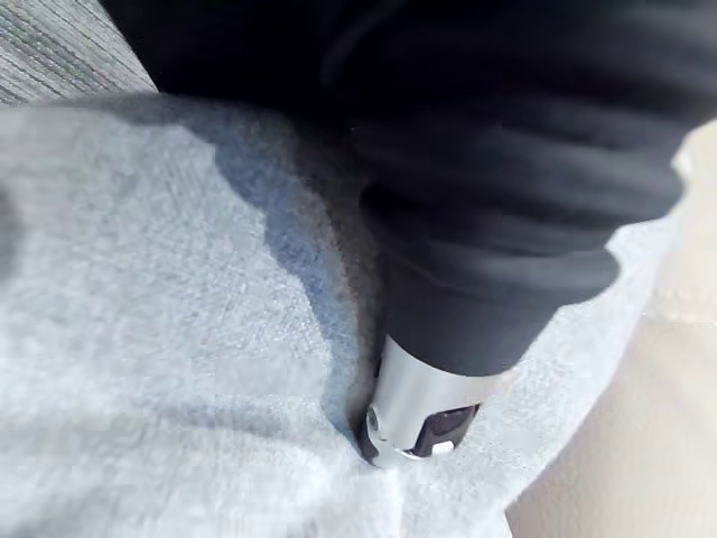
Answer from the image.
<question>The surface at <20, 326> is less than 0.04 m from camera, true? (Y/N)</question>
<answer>N</answer>
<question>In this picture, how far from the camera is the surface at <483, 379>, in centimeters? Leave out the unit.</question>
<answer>7.1</answer>
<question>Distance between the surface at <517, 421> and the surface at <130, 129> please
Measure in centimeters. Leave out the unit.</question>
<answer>12.7</answer>
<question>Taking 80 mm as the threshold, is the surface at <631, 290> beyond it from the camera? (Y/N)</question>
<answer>Y</answer>
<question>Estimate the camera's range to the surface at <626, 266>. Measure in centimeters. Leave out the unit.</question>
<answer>9.9</answer>
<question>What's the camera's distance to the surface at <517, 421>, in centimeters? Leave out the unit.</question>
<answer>9.9</answer>
